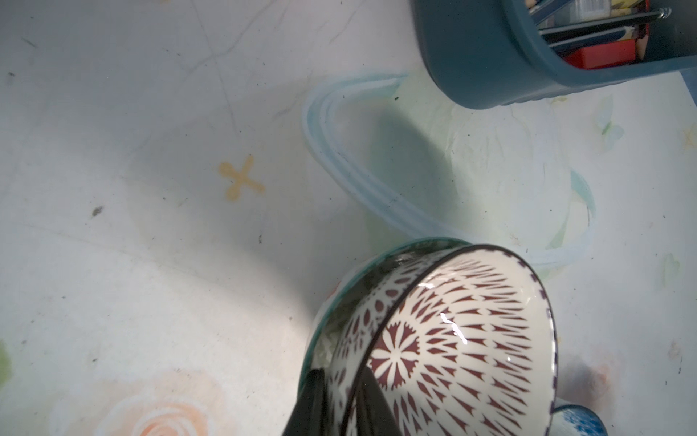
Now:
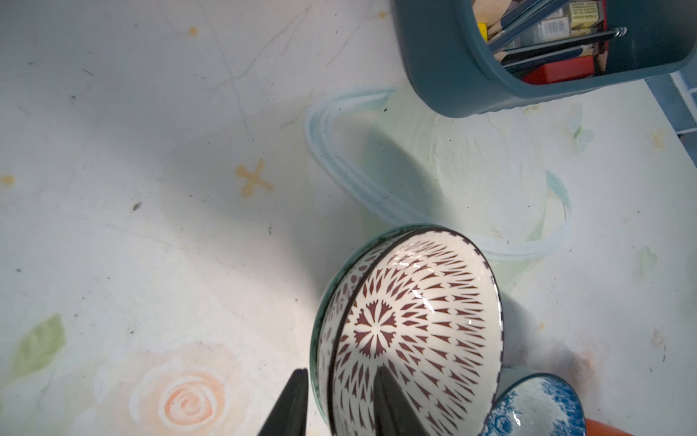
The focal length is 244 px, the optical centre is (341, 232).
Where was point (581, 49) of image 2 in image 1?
[623, 31]
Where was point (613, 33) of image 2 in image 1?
[656, 14]
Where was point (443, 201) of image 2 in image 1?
[458, 205]
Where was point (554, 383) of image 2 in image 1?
[579, 414]
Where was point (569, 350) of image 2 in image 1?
[585, 365]
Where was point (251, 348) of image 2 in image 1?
[237, 374]
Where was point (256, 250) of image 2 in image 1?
[243, 261]
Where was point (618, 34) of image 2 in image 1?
[661, 15]
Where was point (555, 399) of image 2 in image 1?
[578, 428]
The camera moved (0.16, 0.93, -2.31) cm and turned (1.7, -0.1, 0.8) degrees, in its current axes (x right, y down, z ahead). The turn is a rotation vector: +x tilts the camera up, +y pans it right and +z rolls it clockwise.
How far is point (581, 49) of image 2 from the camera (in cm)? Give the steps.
In image 1: (623, 31)
Lens distortion: small, but non-square pixels can throw off triangulation
Estimated depth ~ 20.5 cm
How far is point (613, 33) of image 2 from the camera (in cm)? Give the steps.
In image 1: (656, 14)
Lens distortion: small, but non-square pixels can throw off triangulation
Estimated depth ~ 22.0 cm
